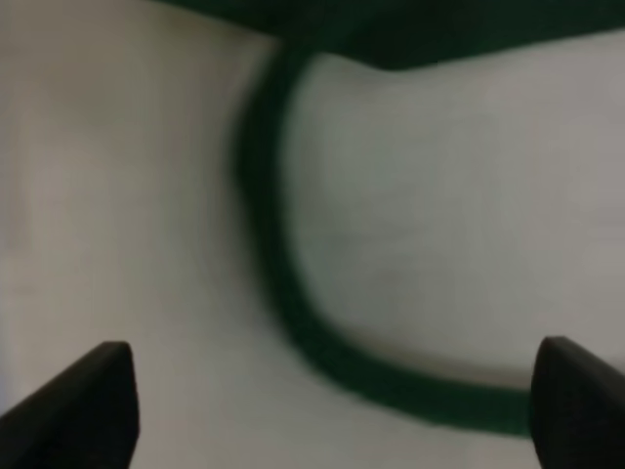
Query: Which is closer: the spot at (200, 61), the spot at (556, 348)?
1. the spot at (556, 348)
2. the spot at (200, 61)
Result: 1
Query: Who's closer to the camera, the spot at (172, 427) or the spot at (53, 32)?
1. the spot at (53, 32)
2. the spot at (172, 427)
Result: 1
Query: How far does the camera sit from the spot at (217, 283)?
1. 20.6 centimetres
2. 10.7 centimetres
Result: 1
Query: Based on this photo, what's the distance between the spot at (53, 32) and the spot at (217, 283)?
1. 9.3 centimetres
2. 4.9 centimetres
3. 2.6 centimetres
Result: 1
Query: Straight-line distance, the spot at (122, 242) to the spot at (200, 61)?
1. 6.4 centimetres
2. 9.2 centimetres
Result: 1
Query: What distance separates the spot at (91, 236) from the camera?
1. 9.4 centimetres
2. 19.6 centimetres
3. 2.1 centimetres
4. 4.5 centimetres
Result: 2
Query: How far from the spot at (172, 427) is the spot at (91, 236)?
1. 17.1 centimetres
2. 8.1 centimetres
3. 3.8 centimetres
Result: 2
